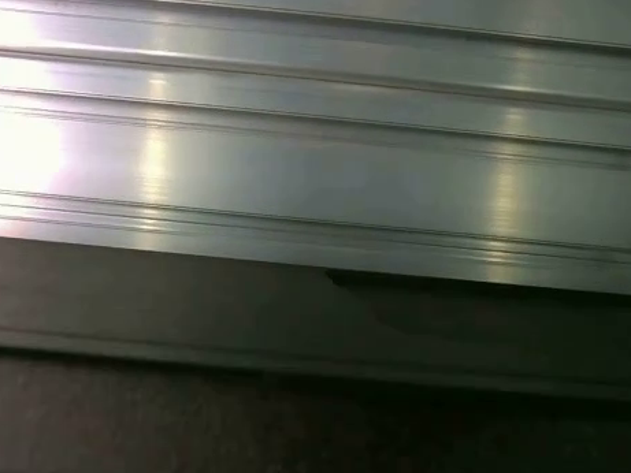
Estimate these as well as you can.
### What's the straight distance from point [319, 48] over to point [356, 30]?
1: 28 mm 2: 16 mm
2

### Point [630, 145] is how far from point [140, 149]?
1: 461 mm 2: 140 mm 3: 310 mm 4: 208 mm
4

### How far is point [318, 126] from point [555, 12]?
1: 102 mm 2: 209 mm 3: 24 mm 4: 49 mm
1

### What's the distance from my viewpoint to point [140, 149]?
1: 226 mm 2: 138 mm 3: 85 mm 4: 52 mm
1

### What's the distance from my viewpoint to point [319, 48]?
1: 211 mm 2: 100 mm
1

